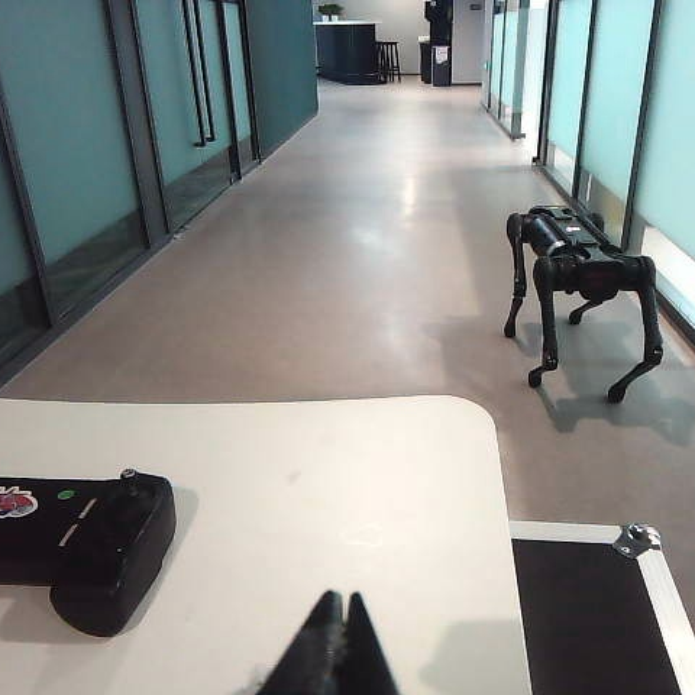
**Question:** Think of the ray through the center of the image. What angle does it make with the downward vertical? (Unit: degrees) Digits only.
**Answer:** 64

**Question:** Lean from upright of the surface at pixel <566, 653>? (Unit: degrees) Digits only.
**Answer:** 86

